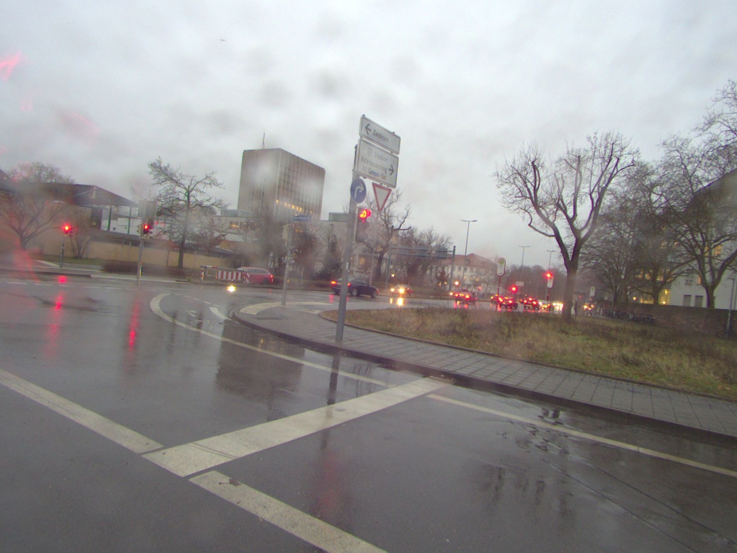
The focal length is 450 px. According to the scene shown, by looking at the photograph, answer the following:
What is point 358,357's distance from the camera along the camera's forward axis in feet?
31.9

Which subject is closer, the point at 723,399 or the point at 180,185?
the point at 723,399

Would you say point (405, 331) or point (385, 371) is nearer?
point (385, 371)

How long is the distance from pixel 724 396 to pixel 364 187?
8644 mm

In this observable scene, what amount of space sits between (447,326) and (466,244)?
6039 cm

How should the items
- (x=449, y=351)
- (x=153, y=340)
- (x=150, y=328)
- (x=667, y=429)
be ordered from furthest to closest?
(x=449, y=351), (x=150, y=328), (x=153, y=340), (x=667, y=429)

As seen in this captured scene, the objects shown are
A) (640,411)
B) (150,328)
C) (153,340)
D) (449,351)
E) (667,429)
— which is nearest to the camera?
(667,429)

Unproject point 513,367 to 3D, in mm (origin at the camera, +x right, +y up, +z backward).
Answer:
(3144, -1898, -9870)

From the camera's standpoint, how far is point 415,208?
11529 millimetres

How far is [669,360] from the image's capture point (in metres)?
12.1

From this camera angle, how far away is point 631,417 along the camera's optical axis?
281 inches

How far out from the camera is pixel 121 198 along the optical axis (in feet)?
237

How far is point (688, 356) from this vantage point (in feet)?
42.8

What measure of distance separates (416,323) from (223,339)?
6.70m

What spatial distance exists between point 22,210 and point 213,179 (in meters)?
21.1

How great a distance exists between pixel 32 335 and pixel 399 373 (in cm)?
633

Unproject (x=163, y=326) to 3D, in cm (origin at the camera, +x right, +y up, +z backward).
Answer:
(-468, -110, -1027)

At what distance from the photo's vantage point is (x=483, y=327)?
14.9 meters

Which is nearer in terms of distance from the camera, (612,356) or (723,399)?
(723,399)

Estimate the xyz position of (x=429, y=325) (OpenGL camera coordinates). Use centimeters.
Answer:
(193, -148, -1434)

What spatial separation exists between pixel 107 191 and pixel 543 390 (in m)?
76.8

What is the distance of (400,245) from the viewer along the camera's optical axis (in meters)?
73.2

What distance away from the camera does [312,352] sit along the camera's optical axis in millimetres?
9543
